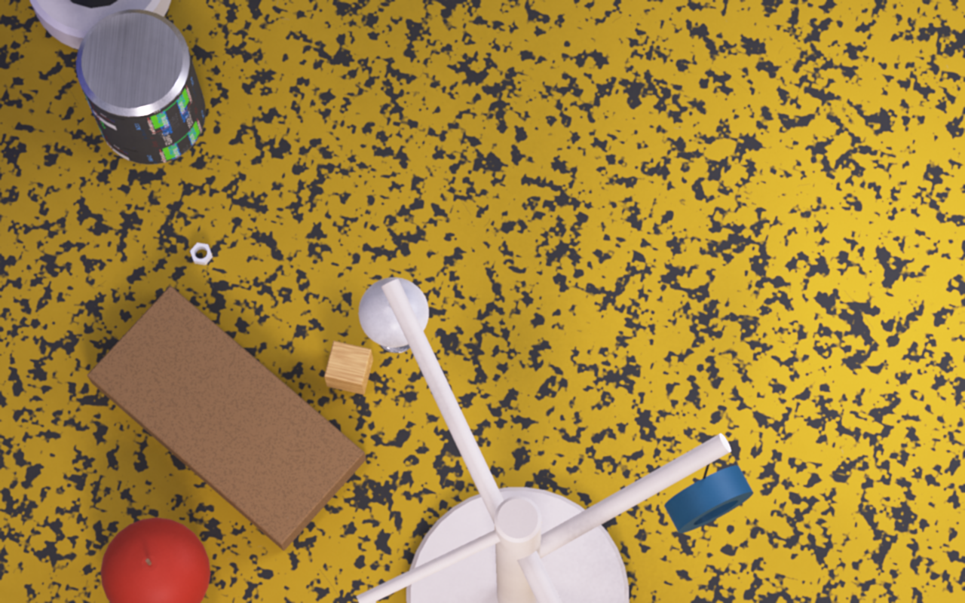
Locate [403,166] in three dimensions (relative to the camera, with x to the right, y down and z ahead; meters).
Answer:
(-0.054, -0.092, 1.975)

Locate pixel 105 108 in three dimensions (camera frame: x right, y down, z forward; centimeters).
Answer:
(-24.5, -12.5, 187.6)

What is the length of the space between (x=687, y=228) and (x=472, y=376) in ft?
0.585

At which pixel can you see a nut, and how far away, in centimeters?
[201, 247], 195.8 centimeters

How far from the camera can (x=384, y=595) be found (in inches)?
64.41

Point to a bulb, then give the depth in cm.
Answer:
(384, 316), 175.8 cm

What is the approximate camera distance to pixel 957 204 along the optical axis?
1.964 metres

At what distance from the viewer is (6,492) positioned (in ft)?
6.295

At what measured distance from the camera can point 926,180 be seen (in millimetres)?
1968

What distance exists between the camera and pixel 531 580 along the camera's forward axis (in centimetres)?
167.2

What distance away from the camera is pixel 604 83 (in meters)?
1.989

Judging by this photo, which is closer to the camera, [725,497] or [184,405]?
[725,497]

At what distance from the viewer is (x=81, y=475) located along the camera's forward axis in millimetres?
1921

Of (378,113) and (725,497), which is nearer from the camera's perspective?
(725,497)

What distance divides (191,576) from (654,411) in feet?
1.075

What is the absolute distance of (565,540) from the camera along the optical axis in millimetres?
1740

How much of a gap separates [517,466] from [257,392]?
0.179m

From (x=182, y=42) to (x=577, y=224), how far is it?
296mm
